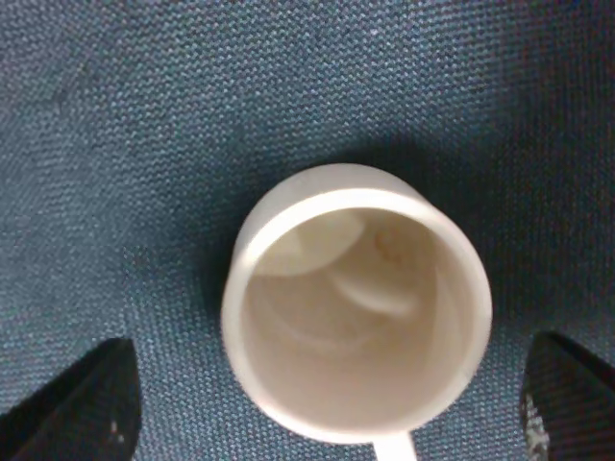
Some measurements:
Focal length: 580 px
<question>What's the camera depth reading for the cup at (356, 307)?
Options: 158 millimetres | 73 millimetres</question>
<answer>158 millimetres</answer>
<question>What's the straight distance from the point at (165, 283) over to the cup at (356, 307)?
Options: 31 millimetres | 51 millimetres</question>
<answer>51 millimetres</answer>
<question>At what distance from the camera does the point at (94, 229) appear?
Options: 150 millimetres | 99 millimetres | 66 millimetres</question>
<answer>150 millimetres</answer>
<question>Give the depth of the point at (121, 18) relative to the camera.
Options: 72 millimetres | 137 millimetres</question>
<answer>137 millimetres</answer>
